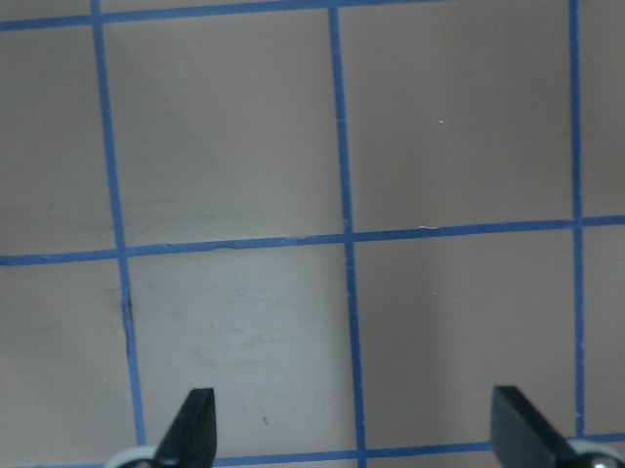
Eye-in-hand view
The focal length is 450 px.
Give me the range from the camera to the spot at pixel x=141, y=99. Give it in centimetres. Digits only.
46.5

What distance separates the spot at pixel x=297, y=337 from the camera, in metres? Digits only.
0.485

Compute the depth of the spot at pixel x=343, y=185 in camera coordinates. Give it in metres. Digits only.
0.472

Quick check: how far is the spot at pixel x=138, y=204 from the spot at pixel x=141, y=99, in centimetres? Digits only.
10.8

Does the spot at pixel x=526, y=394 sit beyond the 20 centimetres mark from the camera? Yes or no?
yes

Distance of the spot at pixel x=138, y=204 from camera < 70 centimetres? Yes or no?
yes

